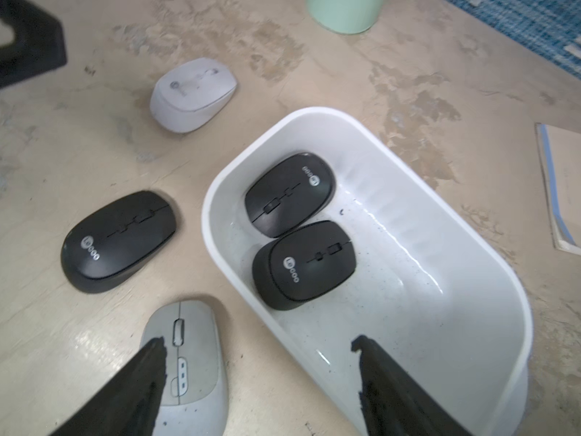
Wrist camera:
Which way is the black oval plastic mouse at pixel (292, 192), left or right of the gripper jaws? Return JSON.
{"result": "right"}
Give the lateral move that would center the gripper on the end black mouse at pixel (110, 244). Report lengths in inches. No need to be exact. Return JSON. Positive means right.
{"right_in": -5}
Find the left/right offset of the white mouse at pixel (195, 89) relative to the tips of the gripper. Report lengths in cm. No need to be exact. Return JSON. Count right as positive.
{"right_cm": -7}
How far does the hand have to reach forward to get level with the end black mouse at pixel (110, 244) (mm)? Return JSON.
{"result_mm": 108}
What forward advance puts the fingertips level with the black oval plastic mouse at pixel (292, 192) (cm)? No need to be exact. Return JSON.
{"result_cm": 16}
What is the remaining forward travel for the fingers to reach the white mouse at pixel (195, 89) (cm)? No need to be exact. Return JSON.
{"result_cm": 22}
